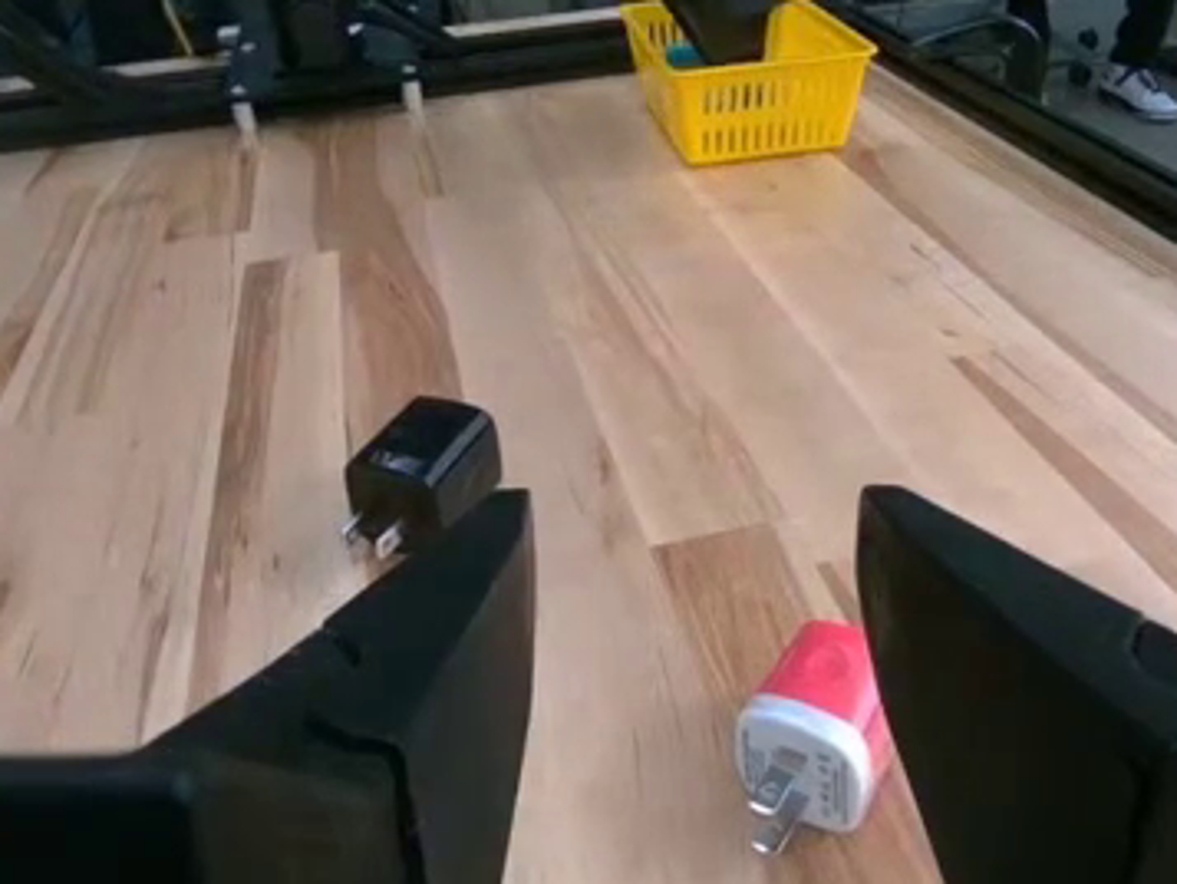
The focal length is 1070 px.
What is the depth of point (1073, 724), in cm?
6.6
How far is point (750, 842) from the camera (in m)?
0.236
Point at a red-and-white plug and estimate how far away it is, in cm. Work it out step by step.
Position in the image: (809, 733)
Edges: (788, 647), (833, 833)
Size in the image = sqrt((833 - 788)**2 + (833 - 647)**2) = 191 px
Real size ~ 3.9 cm
Depth = focal length * real size / size in the image = 1070 * 3.9 / 191 = 21.8 cm
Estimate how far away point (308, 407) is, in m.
0.407
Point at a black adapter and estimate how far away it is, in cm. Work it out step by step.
Position in the image: (417, 466)
Edges: (355, 535), (485, 414)
Size in the image = sqrt((485 - 355)**2 + (535 - 414)**2) = 178 px
Real size ~ 5.4 cm
Depth = focal length * real size / size in the image = 1070 * 5.4 / 178 = 32.5 cm
